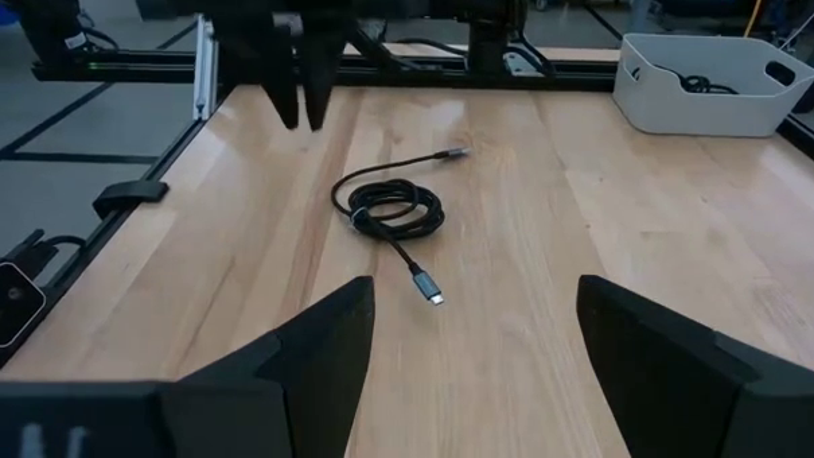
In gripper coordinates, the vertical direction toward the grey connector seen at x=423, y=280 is down.
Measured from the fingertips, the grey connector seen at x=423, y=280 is 19.8 cm away.
